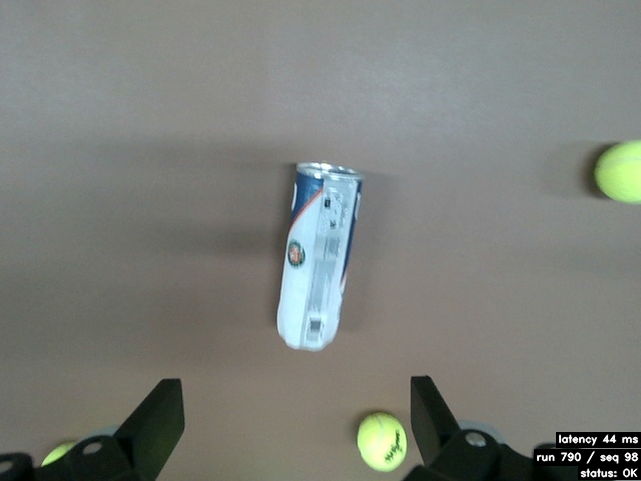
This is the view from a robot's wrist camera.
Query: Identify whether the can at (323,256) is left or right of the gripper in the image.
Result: Right
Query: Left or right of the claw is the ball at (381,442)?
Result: Right
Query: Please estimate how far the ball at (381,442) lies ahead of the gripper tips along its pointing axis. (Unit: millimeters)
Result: 322 mm
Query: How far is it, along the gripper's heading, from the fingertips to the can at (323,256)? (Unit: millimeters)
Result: 255 mm
